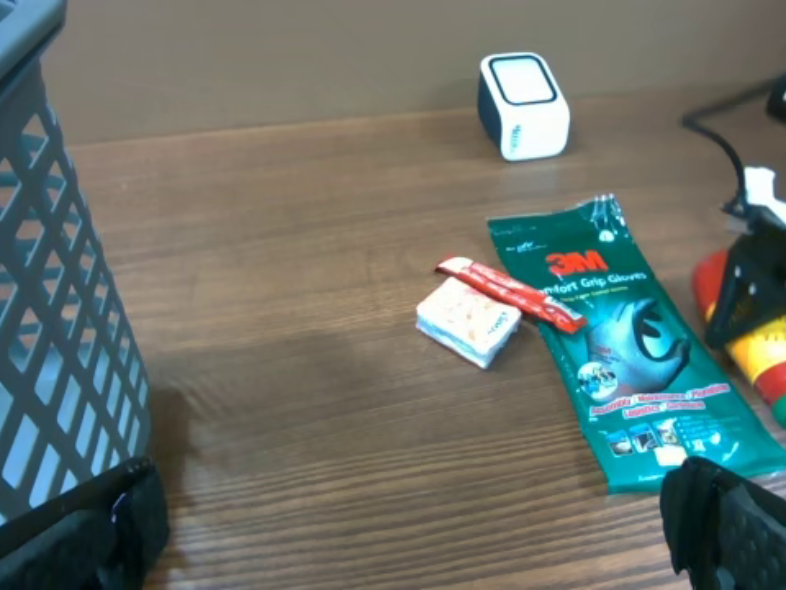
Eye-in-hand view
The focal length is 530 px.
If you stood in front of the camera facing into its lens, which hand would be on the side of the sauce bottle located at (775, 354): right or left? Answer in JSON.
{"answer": "left"}

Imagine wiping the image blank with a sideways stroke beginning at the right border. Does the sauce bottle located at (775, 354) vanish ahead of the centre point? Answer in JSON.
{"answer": "yes"}

